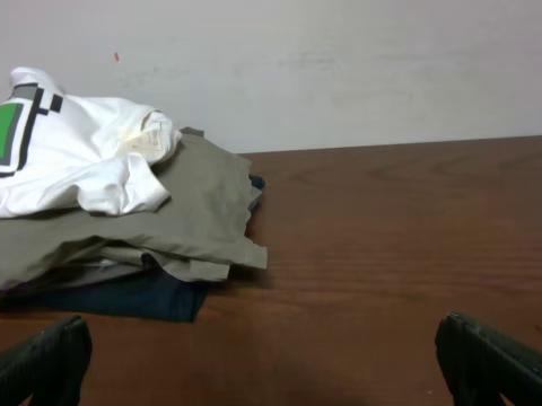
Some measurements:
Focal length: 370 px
1. Tell me whether the jaws would still fall short of the white cloth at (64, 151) once pushed 130 mm along their axis. (Y/N)
Y
